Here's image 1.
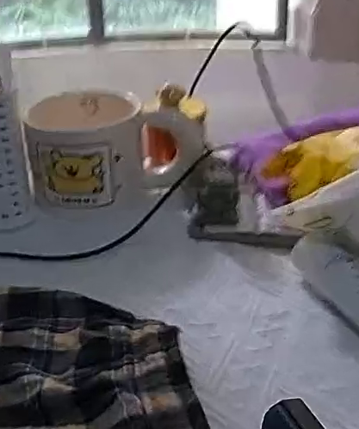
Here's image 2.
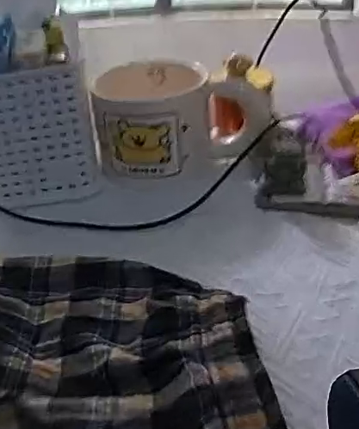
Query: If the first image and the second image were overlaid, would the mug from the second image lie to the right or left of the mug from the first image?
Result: Right
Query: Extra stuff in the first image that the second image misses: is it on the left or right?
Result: Right
